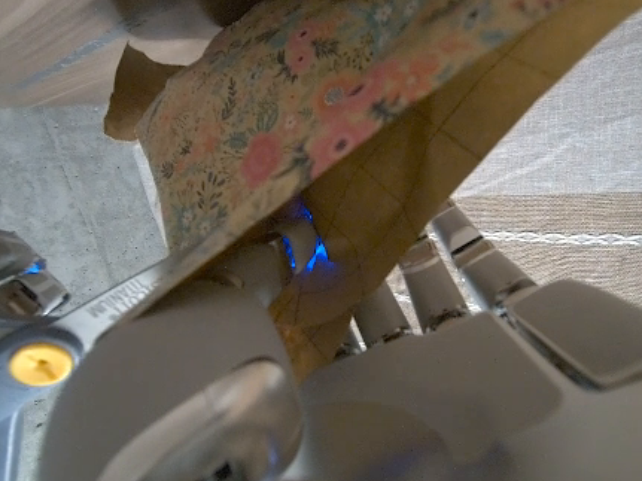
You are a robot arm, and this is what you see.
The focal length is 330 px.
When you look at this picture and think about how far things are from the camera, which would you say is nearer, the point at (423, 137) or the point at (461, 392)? the point at (461, 392)
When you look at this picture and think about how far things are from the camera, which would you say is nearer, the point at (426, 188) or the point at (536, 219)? the point at (426, 188)
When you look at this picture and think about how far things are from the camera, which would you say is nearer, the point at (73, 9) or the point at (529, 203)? the point at (73, 9)
